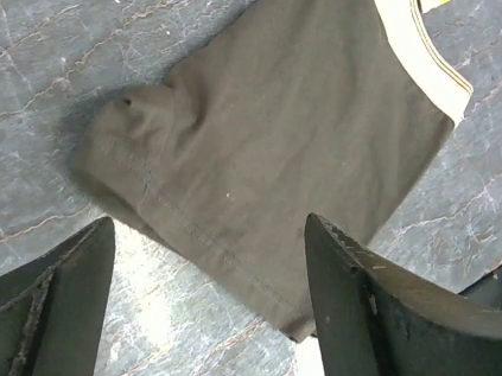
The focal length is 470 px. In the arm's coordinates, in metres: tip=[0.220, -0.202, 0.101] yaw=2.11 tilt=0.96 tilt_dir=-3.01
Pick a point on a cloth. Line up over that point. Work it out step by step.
Cloth: at (317, 107)
Going straight down, the gripper lands at: (120, 206)
Gap right in the image ≈ 0.125 m
Gap up in the image ≈ 0.055 m
Image right, in the arm's axes = (cos(yaw), sin(yaw)) = (cos(2.11), sin(2.11)) = (-0.513, 0.858)
Image up, in the arm's axes = (-sin(yaw), cos(yaw)) = (-0.858, -0.513)
Move = gap right · image right + gap up · image up = 0.125 · (-0.513, 0.858) + 0.055 · (-0.858, -0.513) = (-0.111, 0.079) m
Goal = tip + move = (0.220, -0.202) + (-0.111, 0.079) = (0.109, -0.123) m
Length of the move = √((-0.111)² + 0.079²) = 0.136 m
Lined up to begin with (within 0.02 m)? 0.136 ≥ 0.02, so no
